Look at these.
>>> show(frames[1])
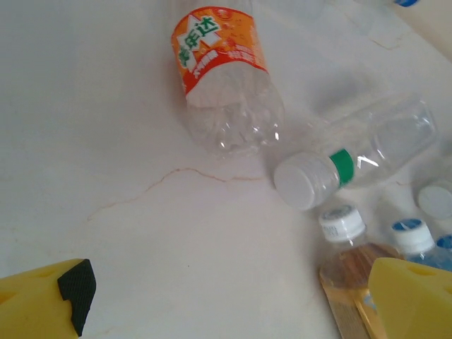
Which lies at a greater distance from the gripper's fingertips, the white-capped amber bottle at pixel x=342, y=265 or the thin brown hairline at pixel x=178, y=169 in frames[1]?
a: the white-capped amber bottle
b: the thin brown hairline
a
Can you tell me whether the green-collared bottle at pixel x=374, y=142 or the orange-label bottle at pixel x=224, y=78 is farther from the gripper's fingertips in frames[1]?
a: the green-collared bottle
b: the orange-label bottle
a
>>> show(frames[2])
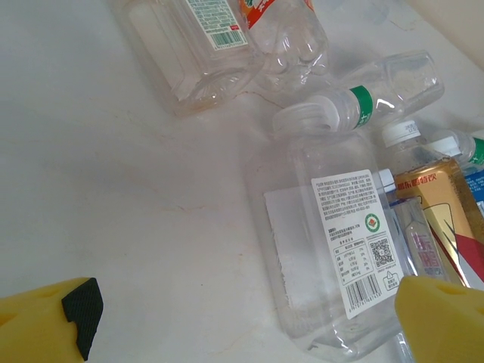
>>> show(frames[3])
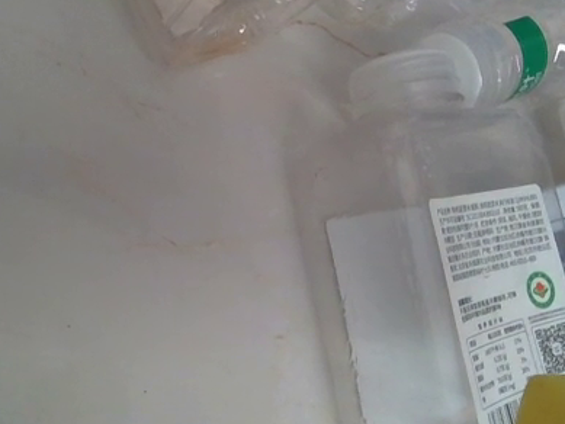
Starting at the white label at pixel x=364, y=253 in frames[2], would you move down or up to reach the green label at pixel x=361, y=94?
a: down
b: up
b
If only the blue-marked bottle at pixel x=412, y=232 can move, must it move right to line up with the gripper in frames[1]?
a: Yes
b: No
b
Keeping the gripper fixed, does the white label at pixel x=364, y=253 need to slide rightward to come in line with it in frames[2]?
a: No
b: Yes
a
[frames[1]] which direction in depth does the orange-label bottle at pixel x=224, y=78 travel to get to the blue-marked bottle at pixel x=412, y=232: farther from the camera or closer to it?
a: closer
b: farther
b
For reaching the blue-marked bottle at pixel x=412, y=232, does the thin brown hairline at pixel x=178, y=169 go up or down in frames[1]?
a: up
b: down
b
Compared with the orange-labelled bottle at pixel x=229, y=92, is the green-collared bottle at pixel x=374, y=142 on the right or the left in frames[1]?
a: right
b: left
a
